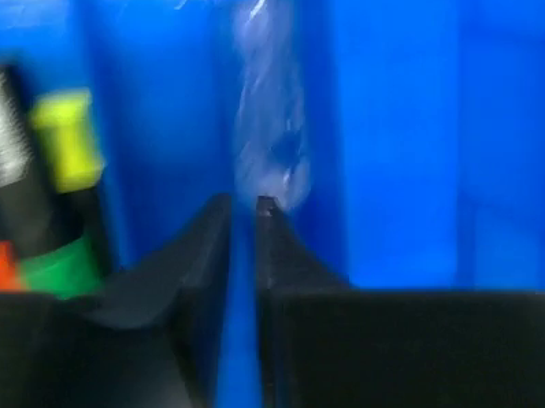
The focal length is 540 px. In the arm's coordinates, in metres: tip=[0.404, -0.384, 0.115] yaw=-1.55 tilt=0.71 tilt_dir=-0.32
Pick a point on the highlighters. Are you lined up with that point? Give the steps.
Highlighters: at (0, 169)
Spot straight below the gripper: (195, 140)
Error right in the picture ≈ -0.074 m
Error up in the picture ≈ -0.001 m
Picture right, in the arm's axes = (cos(yaw), sin(yaw)) = (cos(-1.55), sin(-1.55)) = (0.021, -1.000)
Picture up, in the arm's axes = (-sin(yaw), cos(yaw)) = (1.000, 0.021)
Move = error right · picture right + error up · picture up = -0.074 · (0.021, -1.000) + (-0.001) · (1.000, 0.021) = (-0.003, 0.074) m
Target = tip + move = (0.404, -0.384) + (-0.003, 0.074) = (0.401, -0.310) m
Length of the move = √((-0.003)² + 0.074²) = 0.074 m
Lined up (within 0.02 m)? 0.074 ≥ 0.02, so no
